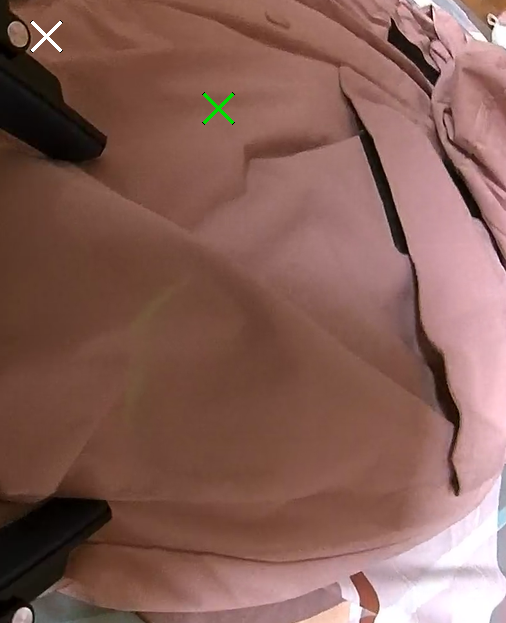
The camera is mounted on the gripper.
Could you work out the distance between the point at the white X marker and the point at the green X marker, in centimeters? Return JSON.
{"value_cm": 7.5}
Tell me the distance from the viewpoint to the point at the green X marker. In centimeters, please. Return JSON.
{"value_cm": 13.8}
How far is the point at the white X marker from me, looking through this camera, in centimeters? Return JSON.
{"value_cm": 10.9}
